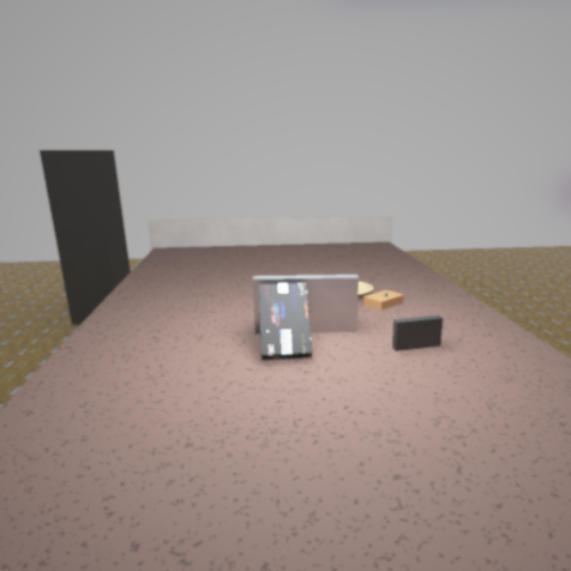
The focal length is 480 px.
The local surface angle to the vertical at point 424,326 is 1 deg.
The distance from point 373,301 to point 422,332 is 0.259 m.
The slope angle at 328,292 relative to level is 90 deg.
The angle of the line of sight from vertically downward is 74 deg.
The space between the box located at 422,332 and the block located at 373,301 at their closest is 0.220 m.
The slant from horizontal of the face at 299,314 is 39 deg.
